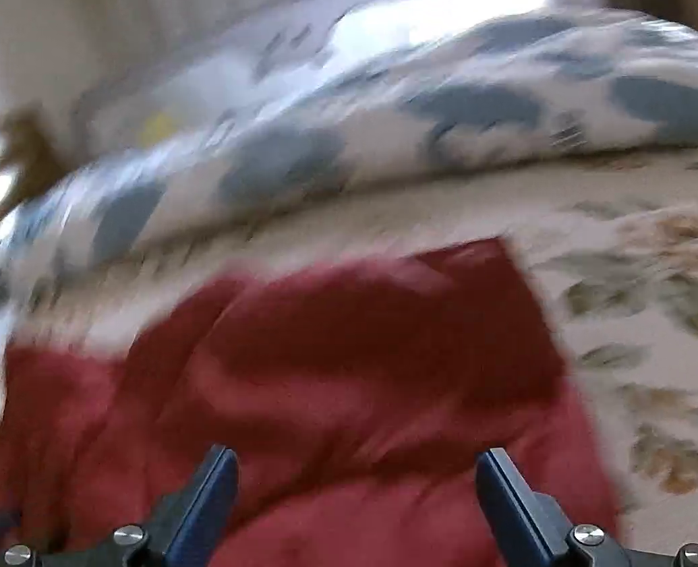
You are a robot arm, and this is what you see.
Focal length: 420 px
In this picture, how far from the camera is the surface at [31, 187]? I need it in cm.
123.5 cm
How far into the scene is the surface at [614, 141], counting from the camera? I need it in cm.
55.2 cm
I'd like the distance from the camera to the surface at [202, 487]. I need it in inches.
3.5 in
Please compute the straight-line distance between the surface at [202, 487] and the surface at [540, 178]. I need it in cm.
58.6 cm
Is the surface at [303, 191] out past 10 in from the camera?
yes
